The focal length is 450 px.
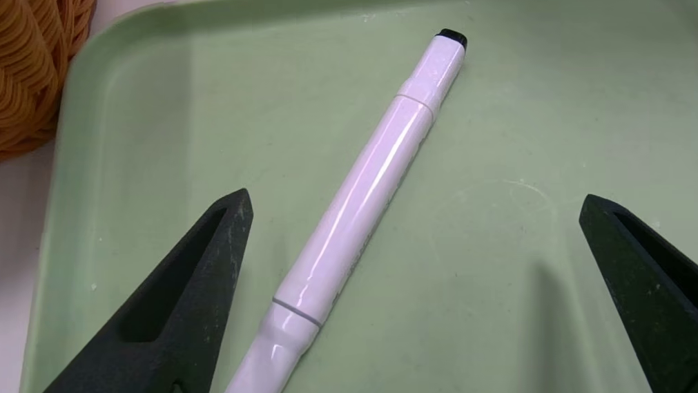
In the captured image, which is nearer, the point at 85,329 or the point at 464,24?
the point at 85,329

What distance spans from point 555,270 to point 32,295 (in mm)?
174

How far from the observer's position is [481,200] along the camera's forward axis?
5.96 inches

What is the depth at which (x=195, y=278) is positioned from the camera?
0.292ft

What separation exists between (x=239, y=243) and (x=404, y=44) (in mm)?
114

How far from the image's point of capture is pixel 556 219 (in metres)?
0.146

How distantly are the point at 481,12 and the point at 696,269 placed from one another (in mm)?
140

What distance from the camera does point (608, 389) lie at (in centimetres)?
12.2

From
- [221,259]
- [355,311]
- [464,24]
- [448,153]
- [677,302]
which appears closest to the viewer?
[677,302]

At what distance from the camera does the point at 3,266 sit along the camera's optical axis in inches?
6.34

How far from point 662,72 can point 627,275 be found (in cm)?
11.4

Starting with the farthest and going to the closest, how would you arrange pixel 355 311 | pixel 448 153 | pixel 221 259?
pixel 448 153, pixel 355 311, pixel 221 259

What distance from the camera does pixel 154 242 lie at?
15.8 cm

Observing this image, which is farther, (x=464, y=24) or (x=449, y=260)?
(x=464, y=24)

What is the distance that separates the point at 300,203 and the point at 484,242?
2.54 inches

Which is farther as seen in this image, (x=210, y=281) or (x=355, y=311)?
(x=355, y=311)

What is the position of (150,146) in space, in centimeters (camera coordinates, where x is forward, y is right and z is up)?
(17.4, -7.4, 1.9)

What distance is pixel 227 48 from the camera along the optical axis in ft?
0.629

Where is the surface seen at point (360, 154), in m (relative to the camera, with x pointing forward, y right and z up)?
(0.149, 0.004, 0.014)

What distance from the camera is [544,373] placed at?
126mm

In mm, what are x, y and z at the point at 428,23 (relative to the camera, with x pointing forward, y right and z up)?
(188, 34, 72)

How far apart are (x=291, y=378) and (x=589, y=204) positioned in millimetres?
99

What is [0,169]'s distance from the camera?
178mm
